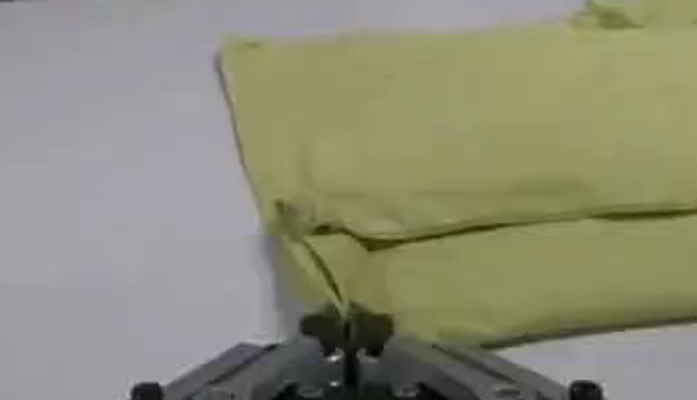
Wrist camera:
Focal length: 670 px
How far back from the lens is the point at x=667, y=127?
14.1 in
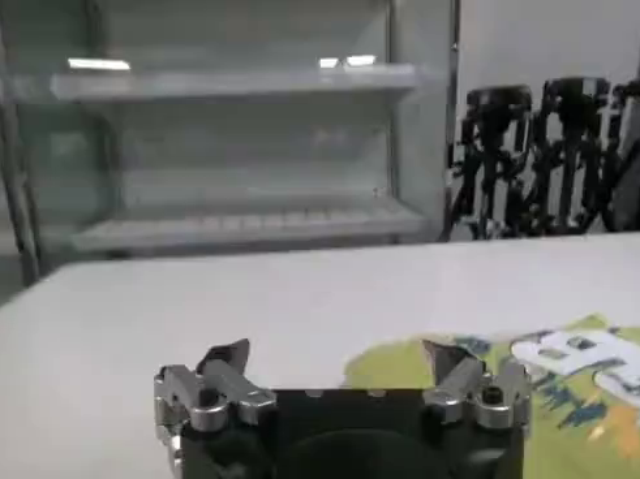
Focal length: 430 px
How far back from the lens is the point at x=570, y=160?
50.3 in
